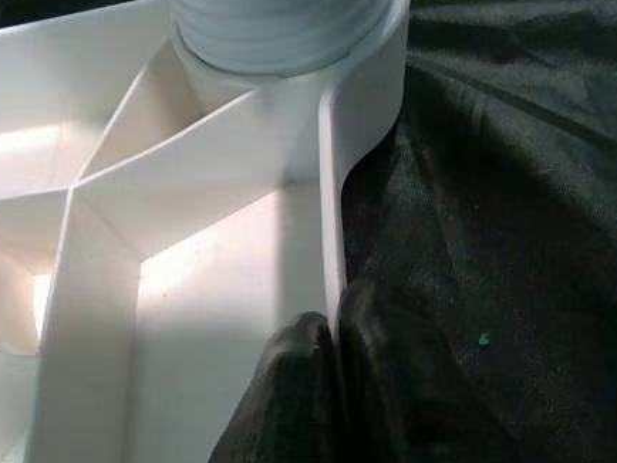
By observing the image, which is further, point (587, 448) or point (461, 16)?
point (461, 16)

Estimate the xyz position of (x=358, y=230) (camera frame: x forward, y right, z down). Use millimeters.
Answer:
(156, 13, 0)

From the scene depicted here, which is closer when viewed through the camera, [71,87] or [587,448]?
[587,448]

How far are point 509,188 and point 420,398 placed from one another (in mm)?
98

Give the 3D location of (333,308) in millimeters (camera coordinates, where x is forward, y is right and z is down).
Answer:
(92, 4, 12)

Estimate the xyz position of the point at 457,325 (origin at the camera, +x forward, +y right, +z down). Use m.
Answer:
(0.132, 0.033, 0.021)

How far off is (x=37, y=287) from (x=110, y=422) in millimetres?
48

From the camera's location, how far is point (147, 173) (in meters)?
0.140

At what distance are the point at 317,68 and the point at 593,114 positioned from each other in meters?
0.079

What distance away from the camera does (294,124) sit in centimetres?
14.0

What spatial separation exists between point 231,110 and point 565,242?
83 mm

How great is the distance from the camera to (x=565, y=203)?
144 millimetres

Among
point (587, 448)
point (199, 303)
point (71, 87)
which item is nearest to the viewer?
point (587, 448)

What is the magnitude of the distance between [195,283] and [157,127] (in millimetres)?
47

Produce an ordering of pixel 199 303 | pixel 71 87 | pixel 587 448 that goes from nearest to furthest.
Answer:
pixel 587 448 → pixel 199 303 → pixel 71 87

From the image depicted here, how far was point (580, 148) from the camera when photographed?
0.503ft

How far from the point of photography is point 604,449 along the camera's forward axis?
111 millimetres

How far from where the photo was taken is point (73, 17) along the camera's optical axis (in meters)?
0.171

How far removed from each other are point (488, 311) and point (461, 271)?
12 millimetres

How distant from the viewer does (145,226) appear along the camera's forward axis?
151 mm

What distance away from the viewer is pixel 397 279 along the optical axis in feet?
0.473

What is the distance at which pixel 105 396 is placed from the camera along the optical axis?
13.0 centimetres

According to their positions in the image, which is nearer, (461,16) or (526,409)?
(526,409)
